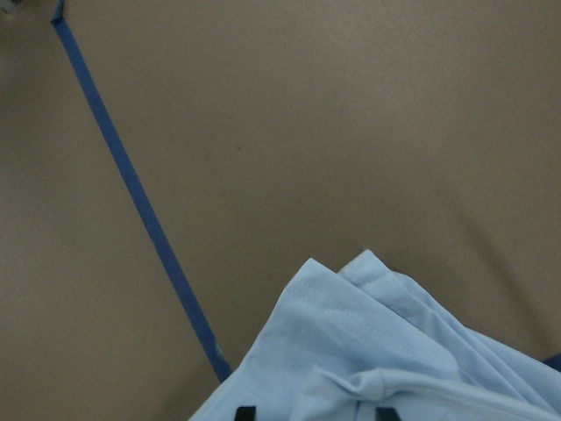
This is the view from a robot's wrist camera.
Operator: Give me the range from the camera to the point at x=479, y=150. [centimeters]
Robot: 22.0 cm
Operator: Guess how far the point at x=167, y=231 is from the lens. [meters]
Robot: 0.259 m
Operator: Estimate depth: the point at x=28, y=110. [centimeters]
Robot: 29.3 cm
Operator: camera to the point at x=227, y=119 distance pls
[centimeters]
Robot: 25.7 cm
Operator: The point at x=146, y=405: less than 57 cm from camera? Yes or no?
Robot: yes
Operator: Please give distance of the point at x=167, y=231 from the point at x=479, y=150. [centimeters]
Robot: 19.0 cm
